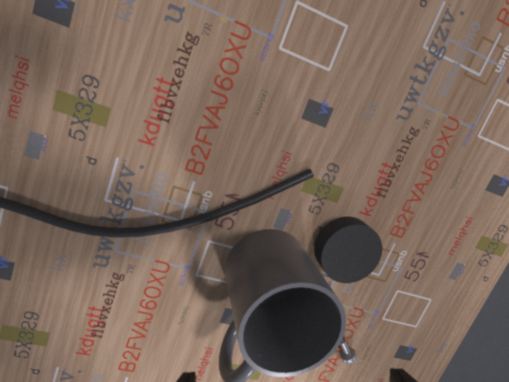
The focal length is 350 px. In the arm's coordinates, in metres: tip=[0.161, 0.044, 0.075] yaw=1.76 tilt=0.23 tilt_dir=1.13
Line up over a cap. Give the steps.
Cap: pixel (347, 249)
Spot straight below the gripper: (238, 224)
Error right in the image ~ 0.082 m
Error up in the image ~ -0.022 m
Image right, in the arm's axes = (cos(yaw), sin(yaw)) = (cos(1.76), sin(1.76)) = (-0.188, 0.982)
Image up, in the arm's axes = (-sin(yaw), cos(yaw)) = (-0.982, -0.188)
Move = error right * image right + error up * image up = 0.082 * (-0.188, 0.982) + (-0.022) * (-0.982, -0.188) = (0.006, 0.085) m
Target = tip + move = (0.161, 0.044) + (0.006, 0.085) = (0.167, 0.129) m
Length of the move = sqrt(0.006**2 + 0.085**2) = 0.085 m
Lined up before the move (within 0.02 m)? 0.085 >= 0.02, so no
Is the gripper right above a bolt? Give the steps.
Bolt: pixel (347, 352)
Spot straight below the gripper: (238, 224)
Error right in the image ~ 0.090 m
Error up in the image ~ -0.129 m
Image right, in the arm's axes = (cos(yaw), sin(yaw)) = (cos(1.76), sin(1.76)) = (-0.188, 0.982)
Image up, in the arm's axes = (-sin(yaw), cos(yaw)) = (-0.982, -0.188)
Move = error right * image right + error up * image up = 0.090 * (-0.188, 0.982) + (-0.129) * (-0.982, -0.188) = (0.110, 0.113) m
Target = tip + move = (0.161, 0.044) + (0.110, 0.113) = (0.271, 0.157) m
Length of the move = sqrt(0.110**2 + 0.113**2) = 0.158 m
Lined up (within 0.02 m)? 0.158 >= 0.02, so no
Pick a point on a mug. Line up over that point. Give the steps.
Mug: pixel (283, 317)
Spot straight below the gripper: (238, 224)
Error right in the image ~ 0.028 m
Error up in the image ~ -0.070 m
Image right, in the arm's axes = (cos(yaw), sin(yaw)) = (cos(1.76), sin(1.76)) = (-0.188, 0.982)
Image up, in the arm's axes = (-sin(yaw), cos(yaw)) = (-0.982, -0.188)
Move = error right * image right + error up * image up = 0.028 * (-0.188, 0.982) + (-0.070) * (-0.982, -0.188) = (0.063, 0.041) m
Target = tip + move = (0.161, 0.044) + (0.063, 0.041) = (0.224, 0.085) m
Length of the move = sqrt(0.063**2 + 0.041**2) = 0.075 m
Lined up before the move (within 0.02 m)? 0.075 >= 0.02, so no
